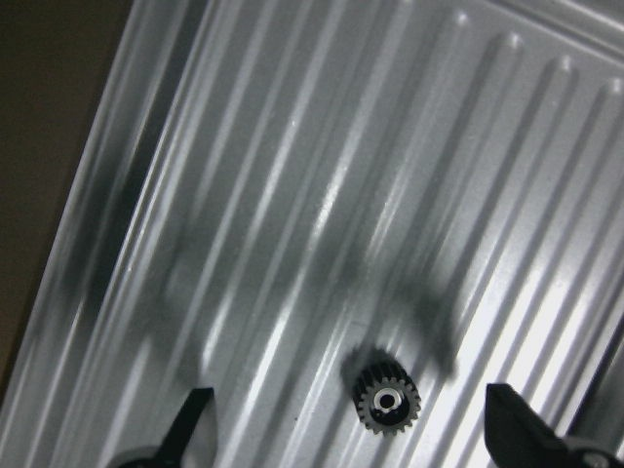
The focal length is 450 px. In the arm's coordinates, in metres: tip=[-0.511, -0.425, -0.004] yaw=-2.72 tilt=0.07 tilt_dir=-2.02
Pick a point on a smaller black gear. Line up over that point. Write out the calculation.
Smaller black gear: at (386, 397)
Going straight down, the gripper lands at: (347, 397)
Error right in the image ≈ 0.013 m
Error up in the image ≈ 0.002 m
Image right, in the arm's axes = (cos(yaw), sin(yaw)) = (cos(-2.72), sin(-2.72)) = (-0.912, -0.409)
Image up, in the arm's axes = (-sin(yaw), cos(yaw)) = (0.409, -0.912)
Move = error right * image right + error up * image up = 0.013 * (-0.912, -0.409) + 0.002 * (0.409, -0.912) = (-0.011, -0.007) m
Goal = tip + move = (-0.511, -0.425) + (-0.011, -0.007) = (-0.522, -0.432) m
Length of the move = sqrt((-0.011)^2 + (-0.007)^2) = 0.013 m
Lined up before the move (within 0.02 m)? 0.013 < 0.02, so yes
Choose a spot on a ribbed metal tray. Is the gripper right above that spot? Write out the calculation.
Ribbed metal tray: at (319, 182)
Going straight down, the gripper lands at: (347, 397)
Error right in the image ≈ -0.009 m
Error up in the image ≈ 0.075 m
Image right, in the arm's axes = (cos(yaw), sin(yaw)) = (cos(-2.72), sin(-2.72)) = (-0.912, -0.409)
Image up, in the arm's axes = (-sin(yaw), cos(yaw)) = (0.409, -0.912)
Move = error right * image right + error up * image up = -0.009 * (-0.912, -0.409) + 0.075 * (0.409, -0.912) = (0.039, -0.065) m
Goal = tip + move = (-0.511, -0.425) + (0.039, -0.065) = (-0.472, -0.490) m
Length of the move = sqrt(0.039^2 + (-0.065)^2) = 0.076 m
Lined up (within 0.02 m)? 0.076 >= 0.02, so no
